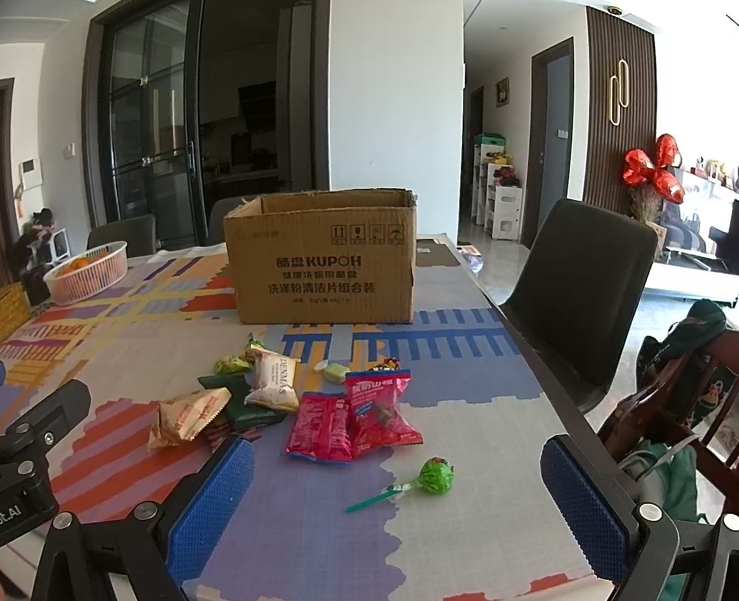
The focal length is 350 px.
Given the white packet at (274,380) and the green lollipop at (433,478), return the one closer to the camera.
the green lollipop
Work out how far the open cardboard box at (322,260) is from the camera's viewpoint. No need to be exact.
41 cm
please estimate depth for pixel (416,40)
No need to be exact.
124 cm
